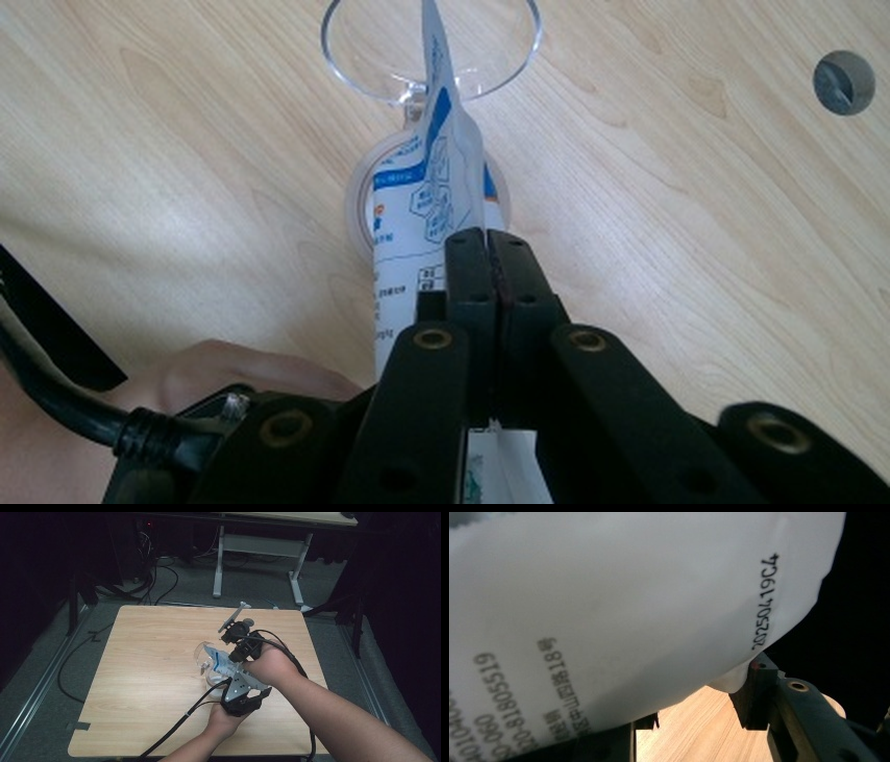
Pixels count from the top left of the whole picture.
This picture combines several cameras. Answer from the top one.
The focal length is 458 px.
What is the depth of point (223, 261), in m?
0.299
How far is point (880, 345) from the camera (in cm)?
33.3
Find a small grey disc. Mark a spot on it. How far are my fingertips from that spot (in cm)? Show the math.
Where the fingertips would meet: pixel (480, 278), depth ≈ 11.2 cm
Small grey disc: pixel (844, 82), depth ≈ 33.8 cm
Forward = object depth - fingertip depth = 33.8 - 11.2 = 22.6 cm
Right of the fingertips ≈ 29.0 cm
Down from the fingertips ≈ -13.2 cm
Total distance = sqrt(forward^2 + right^2 + down^2) = sqrt(22.6^2 + 29.0^2 + (-13.2)^2) = 39.1 cm
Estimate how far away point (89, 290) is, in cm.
29.2
